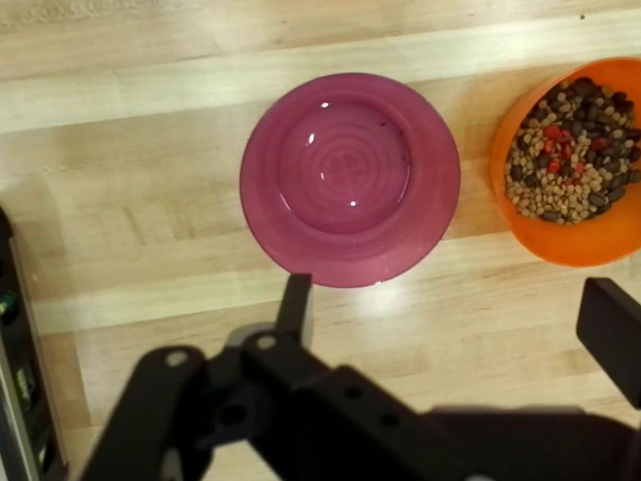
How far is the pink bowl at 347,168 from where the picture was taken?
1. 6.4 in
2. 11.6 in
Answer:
2
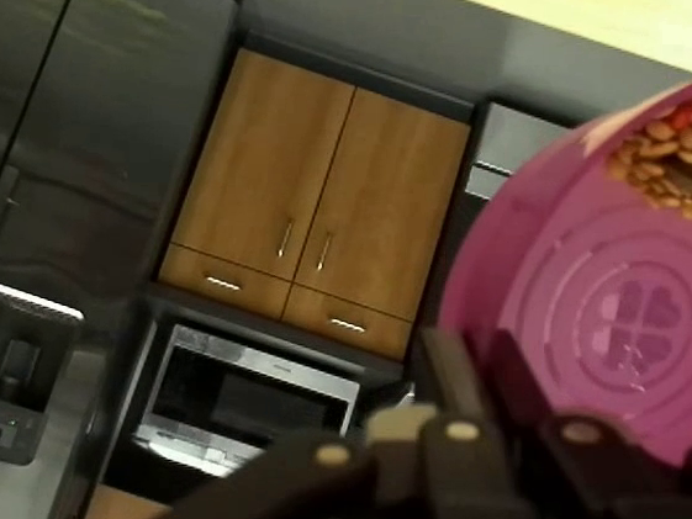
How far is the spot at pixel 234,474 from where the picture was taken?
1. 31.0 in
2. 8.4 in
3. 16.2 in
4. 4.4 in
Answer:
4
